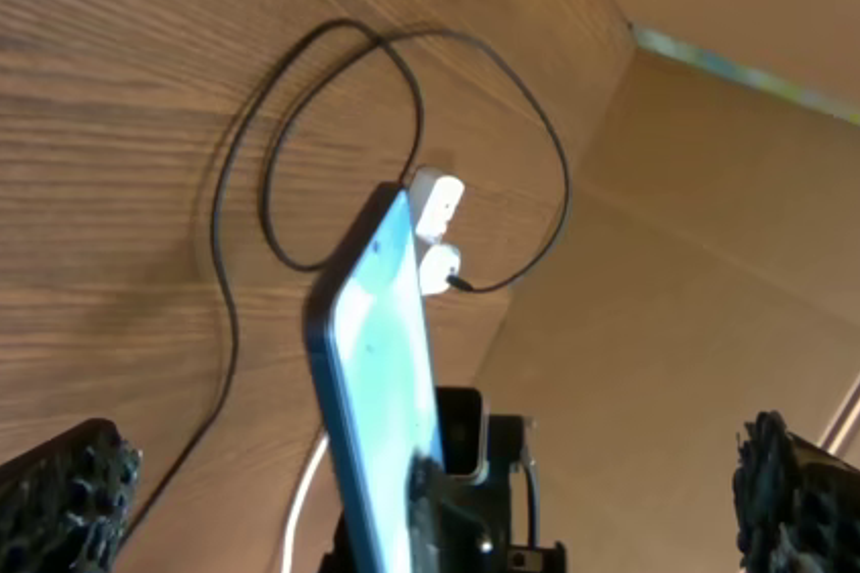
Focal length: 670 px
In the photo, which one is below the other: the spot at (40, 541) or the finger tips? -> In the photo, the spot at (40, 541) is below the finger tips.
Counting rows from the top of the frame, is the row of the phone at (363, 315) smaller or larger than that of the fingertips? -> The row number is smaller for the phone at (363, 315).
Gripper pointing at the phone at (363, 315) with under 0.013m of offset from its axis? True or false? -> false
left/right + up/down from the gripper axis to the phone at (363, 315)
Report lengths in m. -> You'd move 0.020m left and 0.025m down.
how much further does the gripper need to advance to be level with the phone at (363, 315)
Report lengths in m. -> The phone at (363, 315): 0.072m.
